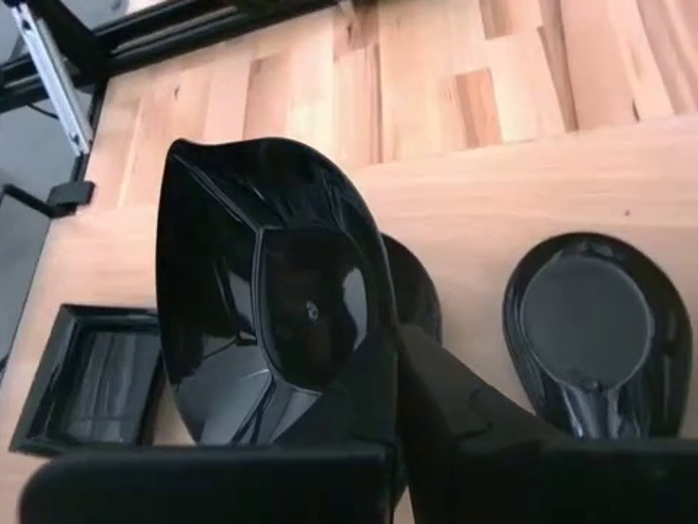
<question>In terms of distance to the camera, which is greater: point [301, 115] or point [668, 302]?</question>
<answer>Point [301, 115]</answer>
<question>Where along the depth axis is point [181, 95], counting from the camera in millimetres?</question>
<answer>511 millimeters</answer>
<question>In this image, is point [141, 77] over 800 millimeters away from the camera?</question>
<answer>No</answer>
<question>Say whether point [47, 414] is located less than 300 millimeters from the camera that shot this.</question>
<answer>Yes</answer>
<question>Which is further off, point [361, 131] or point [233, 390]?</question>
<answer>Point [361, 131]</answer>
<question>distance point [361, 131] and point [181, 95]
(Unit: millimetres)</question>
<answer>230 millimeters</answer>
